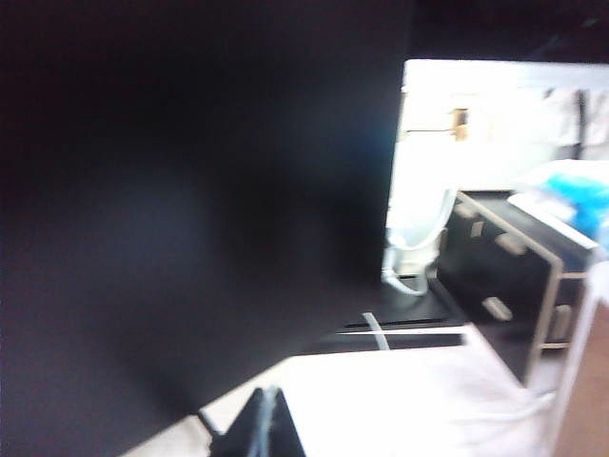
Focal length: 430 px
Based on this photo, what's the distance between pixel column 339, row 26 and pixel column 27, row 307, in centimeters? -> They're about 22.3 cm apart.
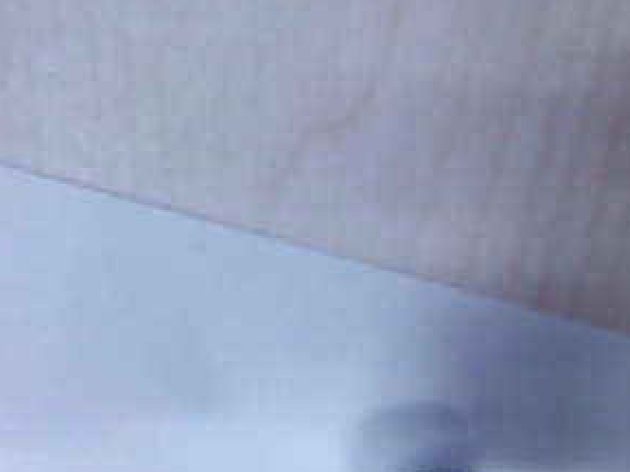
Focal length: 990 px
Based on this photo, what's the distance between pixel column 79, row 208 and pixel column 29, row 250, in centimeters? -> They're about 0.8 cm apart.
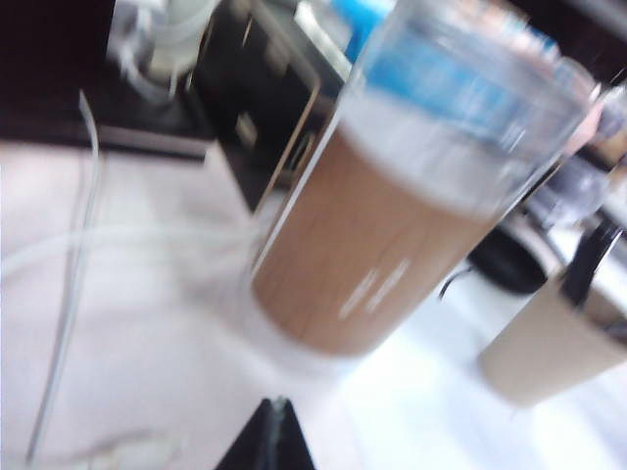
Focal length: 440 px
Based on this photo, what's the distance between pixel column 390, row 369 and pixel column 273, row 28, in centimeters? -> They're about 26.0 cm apart.
